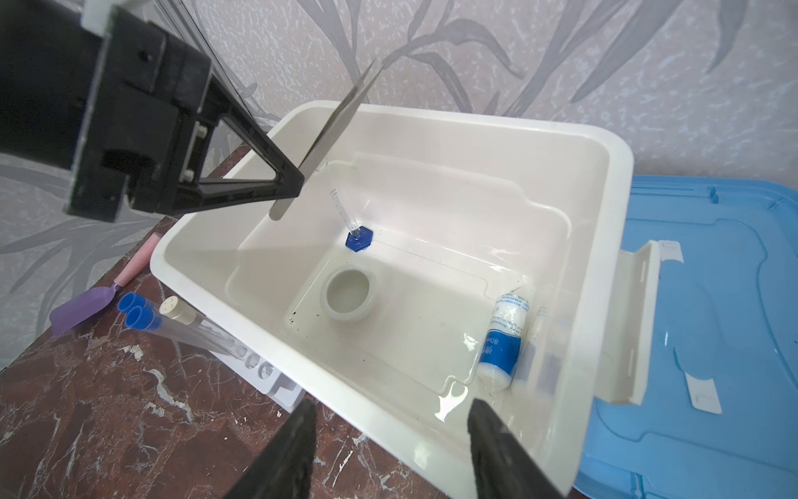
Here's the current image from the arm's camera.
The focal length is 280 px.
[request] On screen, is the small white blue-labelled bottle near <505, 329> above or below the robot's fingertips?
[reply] The small white blue-labelled bottle near <505, 329> appears above the robot's fingertips in the photo.
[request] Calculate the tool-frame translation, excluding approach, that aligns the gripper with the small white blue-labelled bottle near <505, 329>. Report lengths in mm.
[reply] You'd move 119 mm to the right and 104 mm down.
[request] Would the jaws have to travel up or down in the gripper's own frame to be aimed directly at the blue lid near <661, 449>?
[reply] In the gripper frame, pointing straight at the blue lid near <661, 449> requires the gripper to move down.
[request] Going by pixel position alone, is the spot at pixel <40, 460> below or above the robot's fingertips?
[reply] The spot at pixel <40, 460> appears below the robot's fingertips in the shot.
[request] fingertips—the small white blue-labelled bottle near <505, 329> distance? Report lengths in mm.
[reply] 221 mm in a straight line.
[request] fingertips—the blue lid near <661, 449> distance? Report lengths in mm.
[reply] 275 mm in a straight line.
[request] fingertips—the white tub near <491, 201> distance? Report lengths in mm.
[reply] 241 mm in a straight line.
